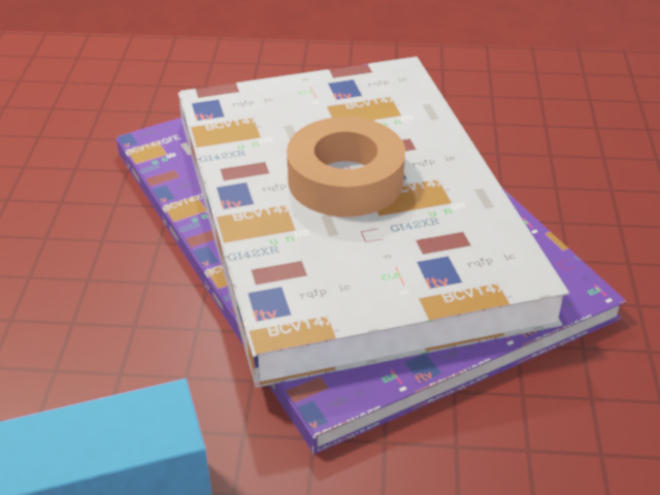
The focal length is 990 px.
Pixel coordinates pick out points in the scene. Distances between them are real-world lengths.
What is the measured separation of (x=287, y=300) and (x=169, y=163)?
150 millimetres

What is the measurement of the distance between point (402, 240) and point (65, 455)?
19.0cm

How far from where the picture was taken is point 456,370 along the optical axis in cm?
44.0

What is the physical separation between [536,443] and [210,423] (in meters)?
0.141

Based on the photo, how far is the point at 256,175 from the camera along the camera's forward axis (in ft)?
1.679

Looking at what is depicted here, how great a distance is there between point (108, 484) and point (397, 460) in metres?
0.124

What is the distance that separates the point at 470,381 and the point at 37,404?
0.638 feet

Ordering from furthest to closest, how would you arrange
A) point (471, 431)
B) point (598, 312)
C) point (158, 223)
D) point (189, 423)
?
point (158, 223) > point (598, 312) > point (471, 431) > point (189, 423)

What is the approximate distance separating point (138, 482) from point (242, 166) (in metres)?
0.202

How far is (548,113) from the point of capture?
613 millimetres

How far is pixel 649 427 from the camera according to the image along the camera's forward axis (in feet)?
1.418

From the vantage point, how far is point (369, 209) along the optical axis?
487 millimetres

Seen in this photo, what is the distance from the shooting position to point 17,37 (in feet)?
2.245

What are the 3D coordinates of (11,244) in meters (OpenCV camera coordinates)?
(-0.168, -0.001, 0.522)

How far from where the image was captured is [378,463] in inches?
16.45

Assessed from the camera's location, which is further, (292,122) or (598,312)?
(292,122)

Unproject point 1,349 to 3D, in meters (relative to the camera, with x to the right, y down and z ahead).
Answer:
(-0.155, 0.048, 0.466)

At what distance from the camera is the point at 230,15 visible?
2.189m

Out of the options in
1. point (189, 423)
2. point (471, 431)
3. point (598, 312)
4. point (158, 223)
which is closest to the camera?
point (189, 423)

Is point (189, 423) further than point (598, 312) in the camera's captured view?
No

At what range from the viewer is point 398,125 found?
21.49 inches

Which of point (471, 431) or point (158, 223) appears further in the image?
point (158, 223)

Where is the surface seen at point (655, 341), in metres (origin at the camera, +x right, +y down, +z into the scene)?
(0.153, 0.044, 0.470)
